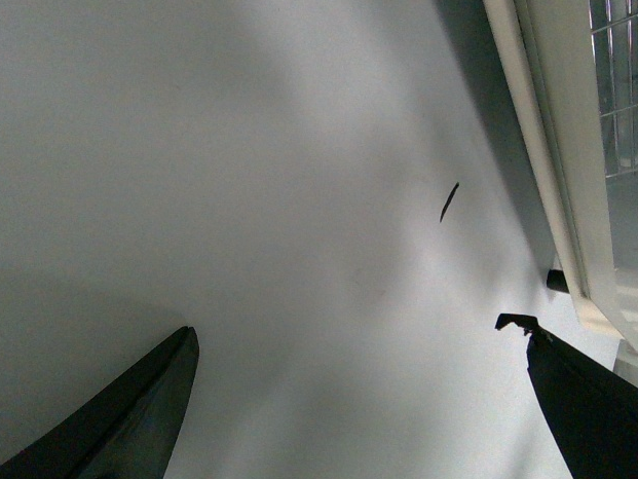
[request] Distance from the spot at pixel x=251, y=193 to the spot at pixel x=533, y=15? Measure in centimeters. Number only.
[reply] 10.8
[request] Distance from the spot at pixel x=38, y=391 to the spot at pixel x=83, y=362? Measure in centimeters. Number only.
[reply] 0.9
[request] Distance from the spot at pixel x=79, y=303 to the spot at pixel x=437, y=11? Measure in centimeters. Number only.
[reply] 16.1
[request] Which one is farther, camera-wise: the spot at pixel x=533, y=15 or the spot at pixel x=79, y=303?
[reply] spot at pixel x=533, y=15
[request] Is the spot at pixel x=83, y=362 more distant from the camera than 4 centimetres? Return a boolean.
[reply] true
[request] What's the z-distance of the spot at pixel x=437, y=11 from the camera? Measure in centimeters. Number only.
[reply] 16.2
